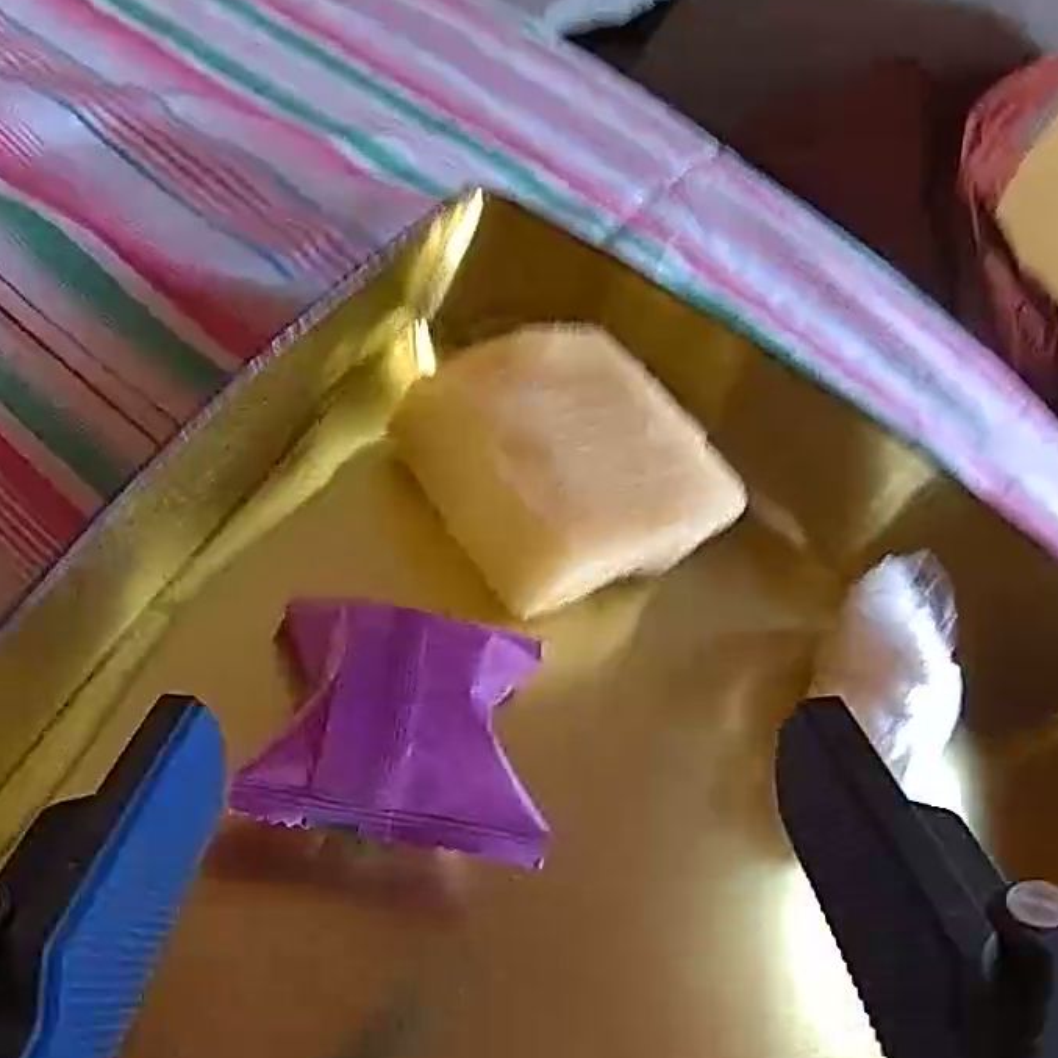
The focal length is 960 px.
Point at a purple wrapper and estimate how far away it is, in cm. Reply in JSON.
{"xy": [396, 733], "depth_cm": 16.6}
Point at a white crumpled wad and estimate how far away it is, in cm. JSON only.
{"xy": [896, 655], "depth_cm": 22.5}
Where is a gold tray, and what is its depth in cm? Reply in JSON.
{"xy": [677, 999], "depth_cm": 18.2}
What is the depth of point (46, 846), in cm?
8.1
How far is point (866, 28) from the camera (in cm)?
84.2
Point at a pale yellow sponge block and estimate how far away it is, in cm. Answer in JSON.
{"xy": [568, 468], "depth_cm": 21.5}
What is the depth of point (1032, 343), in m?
0.634
